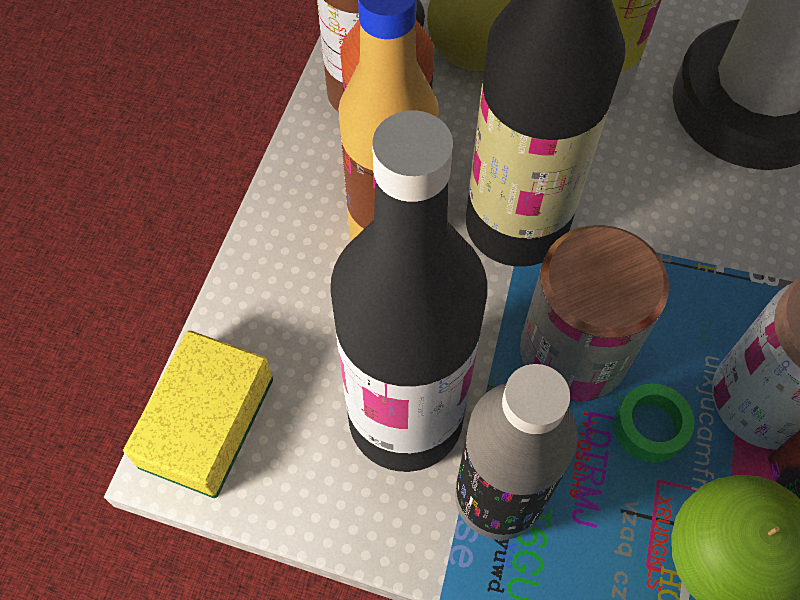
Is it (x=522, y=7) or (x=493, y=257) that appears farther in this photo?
(x=493, y=257)

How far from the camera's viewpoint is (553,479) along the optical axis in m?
0.468

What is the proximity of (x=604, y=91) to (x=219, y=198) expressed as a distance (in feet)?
4.025

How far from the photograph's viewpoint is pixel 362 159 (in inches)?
21.97

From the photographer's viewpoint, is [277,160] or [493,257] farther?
[277,160]

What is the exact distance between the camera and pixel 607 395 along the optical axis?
0.619 metres

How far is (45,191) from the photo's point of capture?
1656mm

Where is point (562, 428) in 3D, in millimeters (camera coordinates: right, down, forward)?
(79, 62, 450)

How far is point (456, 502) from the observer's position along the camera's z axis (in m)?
0.583

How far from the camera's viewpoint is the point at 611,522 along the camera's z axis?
1.906 feet

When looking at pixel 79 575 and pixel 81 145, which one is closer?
pixel 79 575

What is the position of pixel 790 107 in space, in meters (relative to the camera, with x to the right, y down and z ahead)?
(0.284, -0.140, 0.675)

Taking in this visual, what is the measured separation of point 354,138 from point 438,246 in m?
0.174

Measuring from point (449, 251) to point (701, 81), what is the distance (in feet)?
1.261

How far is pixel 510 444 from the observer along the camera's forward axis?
17.65 inches

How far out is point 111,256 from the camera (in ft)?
5.240

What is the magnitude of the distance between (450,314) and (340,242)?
10.44 inches
